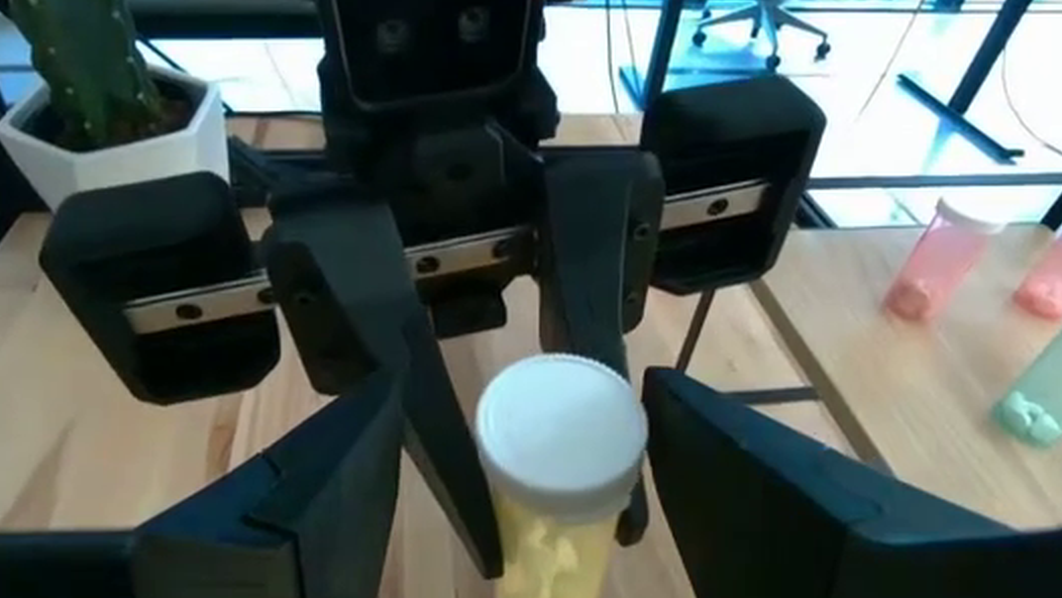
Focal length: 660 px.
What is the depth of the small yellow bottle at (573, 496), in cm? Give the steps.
Real size ≈ 2.1 cm
Edge pixels: (495, 506), (631, 489)
Size in the image = sqrt((631 - 495)^2 + (506 - 489)^2) = 137 px
Depth = focal length * real size / size in the image = 660 * 2.1 / 137 = 10.1 cm
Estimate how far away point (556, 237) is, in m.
0.15
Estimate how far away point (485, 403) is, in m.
0.10
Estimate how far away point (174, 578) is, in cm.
3.9
